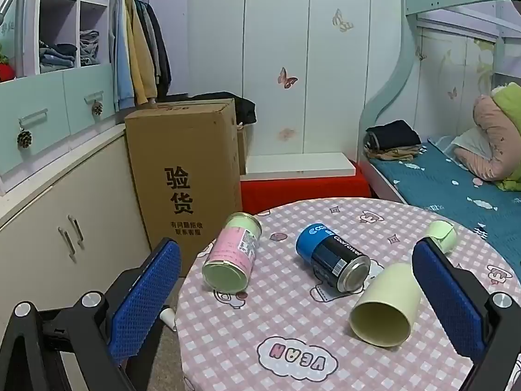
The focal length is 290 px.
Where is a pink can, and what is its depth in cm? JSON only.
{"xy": [227, 267], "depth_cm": 37.0}
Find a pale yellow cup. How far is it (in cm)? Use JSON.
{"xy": [384, 313], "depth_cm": 32.9}
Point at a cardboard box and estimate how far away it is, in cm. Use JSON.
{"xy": [183, 150], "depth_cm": 109.4}
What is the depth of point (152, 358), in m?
0.839
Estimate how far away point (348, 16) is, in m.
1.655
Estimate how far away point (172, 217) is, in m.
1.202
